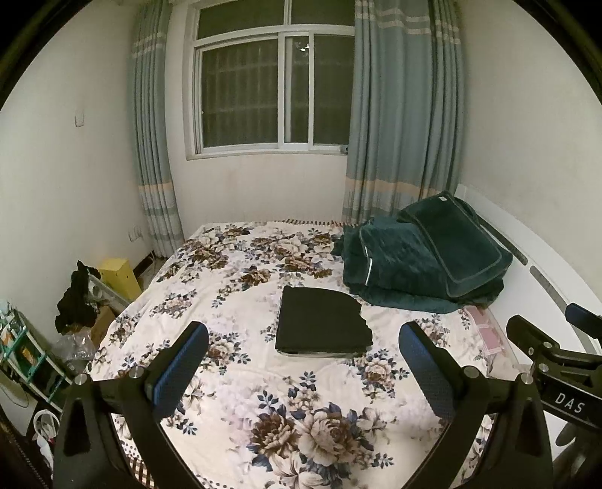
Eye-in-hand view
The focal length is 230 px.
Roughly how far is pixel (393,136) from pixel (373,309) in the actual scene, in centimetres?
Measured in 3D, the distance from pixel (393,136) to pixel (373,309) is 129.0 cm.

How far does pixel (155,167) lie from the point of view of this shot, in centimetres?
The z-distance from the camera to pixel (155,167) is 152.3 cm.

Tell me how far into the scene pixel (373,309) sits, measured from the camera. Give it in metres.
Along the camera's viewing axis, pixel (373,309) is 0.917 m out.

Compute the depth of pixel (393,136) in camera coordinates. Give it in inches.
Pixel (393,136) has a depth from the camera of 58.6 in.

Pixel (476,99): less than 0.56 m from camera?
No.

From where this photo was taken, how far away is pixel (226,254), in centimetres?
Measured from the camera, pixel (226,254) is 123.7 cm away.

